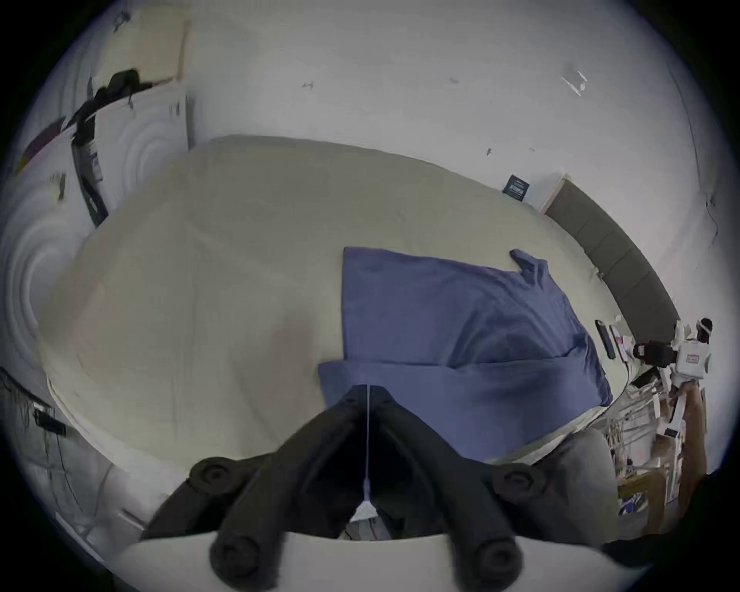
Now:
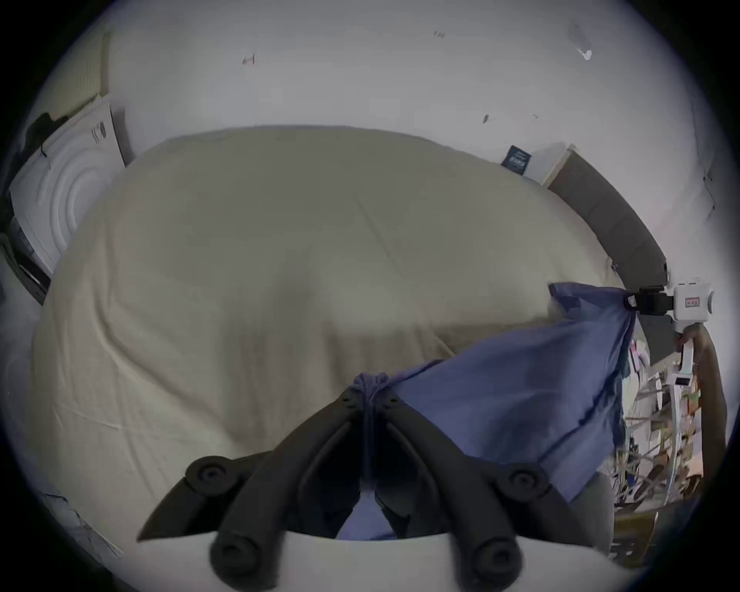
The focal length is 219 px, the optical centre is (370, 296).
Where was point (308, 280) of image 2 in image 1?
[355, 220]
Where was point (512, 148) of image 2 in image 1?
[512, 177]
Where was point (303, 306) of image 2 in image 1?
[351, 229]
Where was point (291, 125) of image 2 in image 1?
[335, 142]
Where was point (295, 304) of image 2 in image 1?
[347, 228]
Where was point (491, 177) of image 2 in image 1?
[488, 197]
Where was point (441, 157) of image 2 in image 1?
[448, 178]
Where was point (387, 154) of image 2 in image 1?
[407, 171]
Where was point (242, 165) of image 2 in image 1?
[304, 161]
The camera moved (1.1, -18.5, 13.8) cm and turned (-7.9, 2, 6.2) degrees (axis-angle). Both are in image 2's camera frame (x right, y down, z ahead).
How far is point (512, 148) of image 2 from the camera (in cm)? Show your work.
In image 1: (512, 177)
Lens distortion: too large to triangulate
Depth by eye ≈ 79.7 cm
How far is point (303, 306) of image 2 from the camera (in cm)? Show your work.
In image 1: (351, 229)
Lens distortion: small
With the camera's turn undone = (351, 229) rotated by (7.9, -2, -6.2) degrees = (333, 197)
Parallax in y = 197 − 306 = -109 px
Pixels from centre = 197 − 296 = -99 px
Depth = (focal length × move down − pixels from centre × move ahead) ÷ parallax = (219 × (-18.5) − (-99) × 13.8) ÷ (-109) = (-4051.5 − (-1366.2)) ÷ (-109) = -2685.3 ÷ (-109) = 24.6 cm
